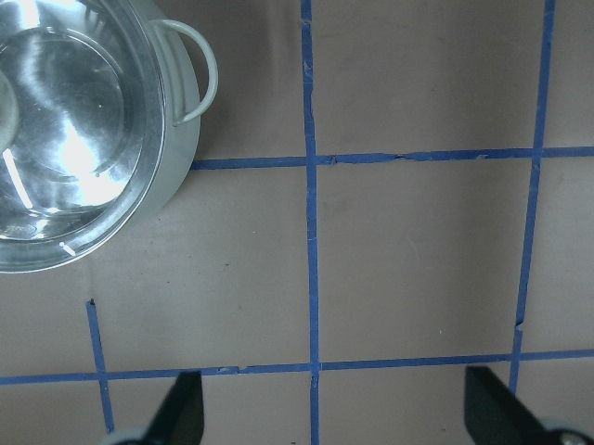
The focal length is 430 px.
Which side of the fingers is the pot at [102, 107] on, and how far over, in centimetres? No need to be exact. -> 19 to the left
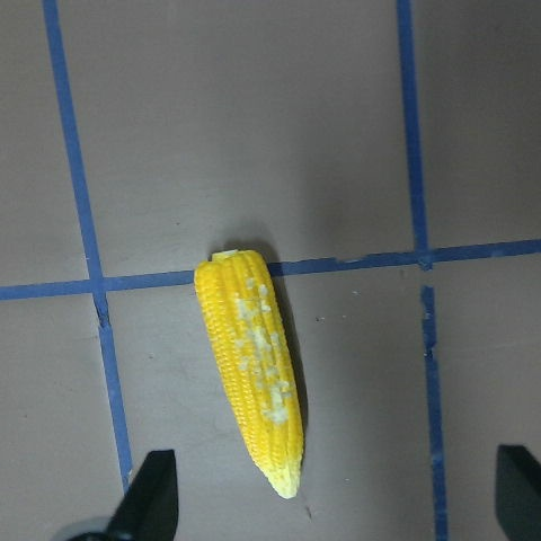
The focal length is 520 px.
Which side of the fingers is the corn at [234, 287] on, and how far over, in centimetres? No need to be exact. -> 5 to the left
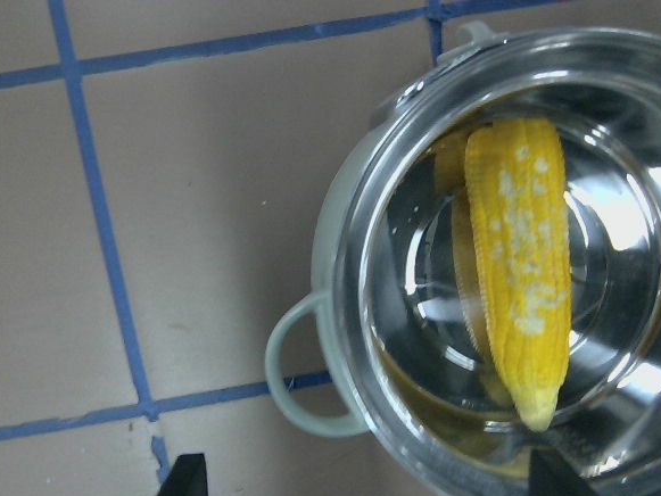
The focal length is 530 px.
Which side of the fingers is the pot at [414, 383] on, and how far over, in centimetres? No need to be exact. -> 4 to the right
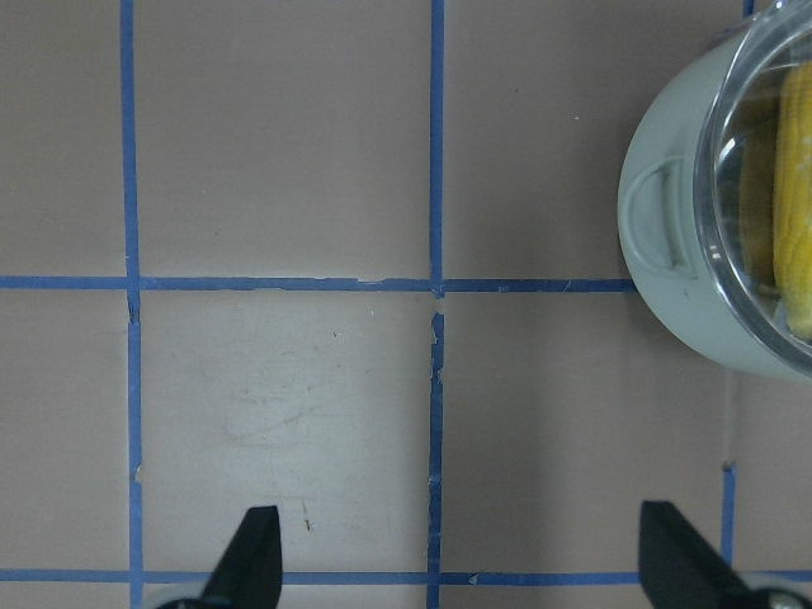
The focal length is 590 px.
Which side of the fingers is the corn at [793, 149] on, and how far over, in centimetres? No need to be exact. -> 24 to the right
